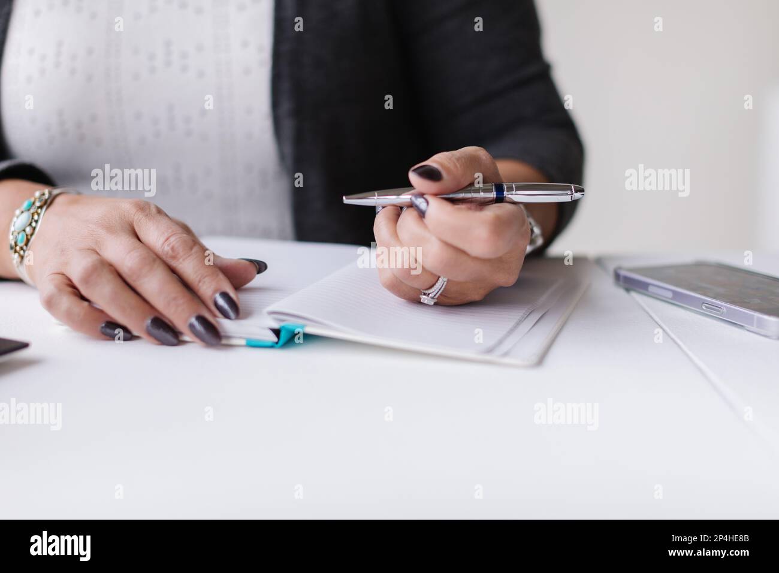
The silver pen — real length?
I'd guess 0.130 meters.
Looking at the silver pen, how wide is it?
About 0.010 meters.
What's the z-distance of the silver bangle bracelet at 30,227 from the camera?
It's about 0.532 meters away.
